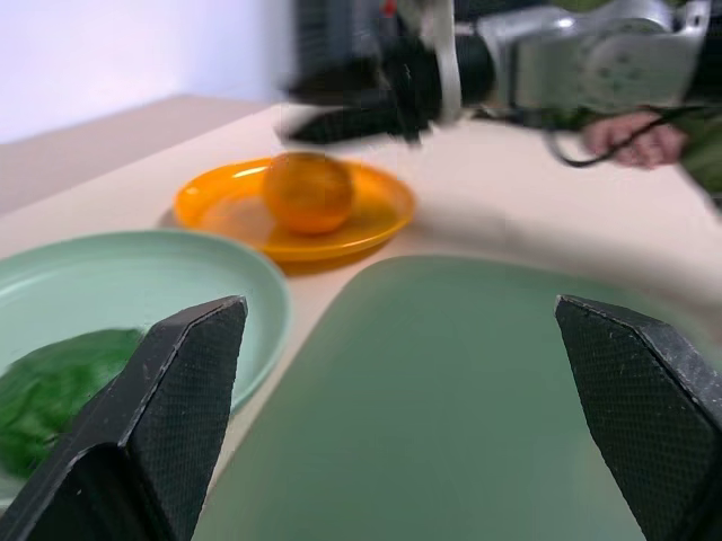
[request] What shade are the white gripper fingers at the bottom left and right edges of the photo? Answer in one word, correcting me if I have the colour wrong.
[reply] Black
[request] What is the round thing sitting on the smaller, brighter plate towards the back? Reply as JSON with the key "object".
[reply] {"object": "orange"}
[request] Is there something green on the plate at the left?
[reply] Yes, there is.
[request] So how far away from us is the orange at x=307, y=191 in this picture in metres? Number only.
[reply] 0.319
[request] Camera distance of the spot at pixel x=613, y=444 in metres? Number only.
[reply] 0.080
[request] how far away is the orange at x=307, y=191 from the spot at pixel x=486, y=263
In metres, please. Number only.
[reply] 0.141
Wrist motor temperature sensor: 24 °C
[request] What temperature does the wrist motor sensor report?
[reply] The wrist motor sensor reports 24 °C.
